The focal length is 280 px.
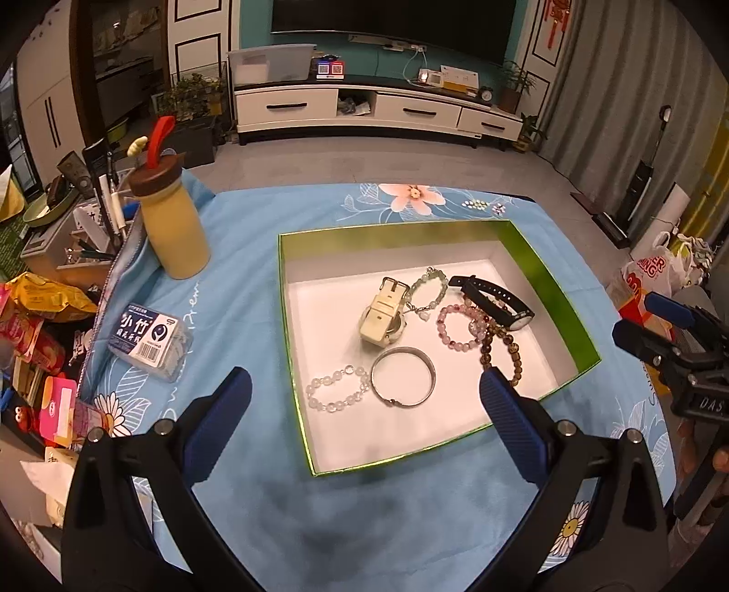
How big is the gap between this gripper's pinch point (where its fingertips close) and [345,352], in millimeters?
132

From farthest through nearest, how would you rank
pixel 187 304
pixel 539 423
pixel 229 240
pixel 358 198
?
pixel 358 198, pixel 229 240, pixel 187 304, pixel 539 423

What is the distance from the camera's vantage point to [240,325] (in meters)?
0.26

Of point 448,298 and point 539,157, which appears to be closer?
point 448,298

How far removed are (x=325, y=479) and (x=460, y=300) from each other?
0.777 feet

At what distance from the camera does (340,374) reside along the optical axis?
242mm

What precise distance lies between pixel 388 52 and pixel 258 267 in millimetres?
1924

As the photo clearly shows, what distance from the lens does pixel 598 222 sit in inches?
56.63

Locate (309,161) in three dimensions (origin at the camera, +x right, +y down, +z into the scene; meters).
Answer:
(-0.293, -0.679, 1.371)

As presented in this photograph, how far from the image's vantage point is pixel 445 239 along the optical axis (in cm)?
30.8

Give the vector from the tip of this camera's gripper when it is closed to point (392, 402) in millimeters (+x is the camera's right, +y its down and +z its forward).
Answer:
(25, 64, 97)

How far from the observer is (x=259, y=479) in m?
0.17

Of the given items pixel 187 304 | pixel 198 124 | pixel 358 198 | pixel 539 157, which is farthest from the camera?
pixel 539 157

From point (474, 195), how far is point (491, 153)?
1.81 metres

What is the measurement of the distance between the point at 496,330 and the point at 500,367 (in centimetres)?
4.3

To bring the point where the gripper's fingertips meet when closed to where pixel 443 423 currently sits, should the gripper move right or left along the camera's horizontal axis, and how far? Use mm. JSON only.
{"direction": "right", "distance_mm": 71}

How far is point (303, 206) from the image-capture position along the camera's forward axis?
1.274 ft

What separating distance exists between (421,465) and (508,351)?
156mm

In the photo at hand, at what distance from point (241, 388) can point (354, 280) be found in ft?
0.73

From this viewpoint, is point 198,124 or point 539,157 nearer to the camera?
point 198,124

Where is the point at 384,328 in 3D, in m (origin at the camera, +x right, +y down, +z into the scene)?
(0.016, 0.031, 0.219)

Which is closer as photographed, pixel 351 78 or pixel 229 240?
pixel 229 240

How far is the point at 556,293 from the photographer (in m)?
0.25

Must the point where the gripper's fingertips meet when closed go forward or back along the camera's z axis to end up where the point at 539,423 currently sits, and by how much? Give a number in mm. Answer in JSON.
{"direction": "back", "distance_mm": 64}

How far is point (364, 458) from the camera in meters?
0.20

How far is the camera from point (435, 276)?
32.9cm

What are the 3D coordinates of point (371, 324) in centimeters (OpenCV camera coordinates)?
(0.6, 2.8, 22.0)
